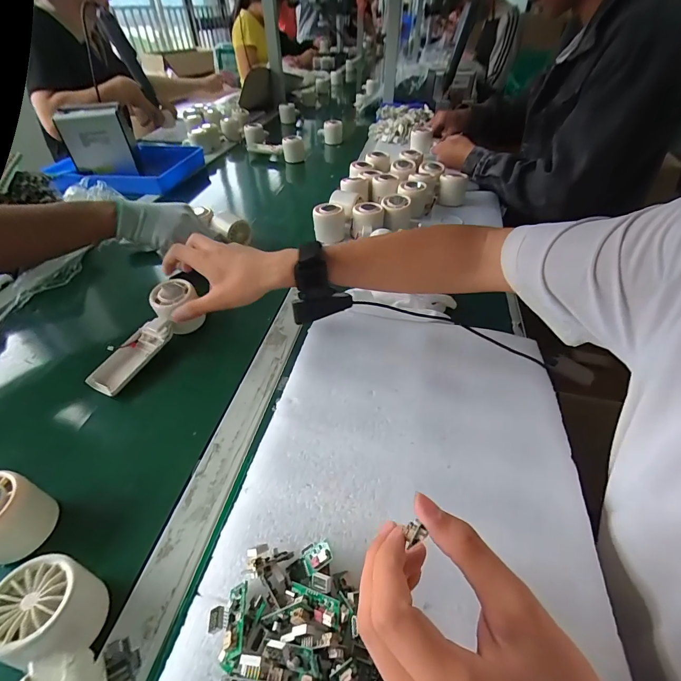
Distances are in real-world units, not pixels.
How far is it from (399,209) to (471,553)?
59.1 centimetres

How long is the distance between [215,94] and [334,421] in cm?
185.8

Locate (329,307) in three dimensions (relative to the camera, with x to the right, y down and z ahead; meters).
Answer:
(-0.013, -0.039, 0.418)

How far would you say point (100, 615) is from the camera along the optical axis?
0.819 ft

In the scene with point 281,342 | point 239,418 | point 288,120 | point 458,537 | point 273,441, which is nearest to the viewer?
point 458,537

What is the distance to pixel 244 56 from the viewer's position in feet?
6.988

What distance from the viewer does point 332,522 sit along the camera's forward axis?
0.277m

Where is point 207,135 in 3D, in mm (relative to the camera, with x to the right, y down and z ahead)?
(-392, -607, 1050)

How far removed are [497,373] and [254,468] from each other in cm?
27.1

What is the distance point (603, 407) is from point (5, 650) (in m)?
0.640

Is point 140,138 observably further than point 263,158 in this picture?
Yes

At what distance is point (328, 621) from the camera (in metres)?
0.206

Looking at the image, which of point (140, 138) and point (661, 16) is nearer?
point (661, 16)

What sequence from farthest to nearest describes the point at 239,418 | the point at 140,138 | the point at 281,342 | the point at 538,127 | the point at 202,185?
the point at 140,138 → the point at 202,185 → the point at 538,127 → the point at 281,342 → the point at 239,418

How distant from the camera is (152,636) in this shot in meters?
0.250

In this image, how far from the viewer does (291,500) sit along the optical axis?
289 mm

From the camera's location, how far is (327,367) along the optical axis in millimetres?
399

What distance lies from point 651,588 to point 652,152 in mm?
808

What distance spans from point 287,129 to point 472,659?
60.66 inches

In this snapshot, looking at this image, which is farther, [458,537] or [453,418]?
[453,418]

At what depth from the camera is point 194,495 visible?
12.70 inches

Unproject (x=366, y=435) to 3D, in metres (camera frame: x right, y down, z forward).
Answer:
(0.024, 0.088, 0.330)

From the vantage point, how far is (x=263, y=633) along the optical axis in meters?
0.220
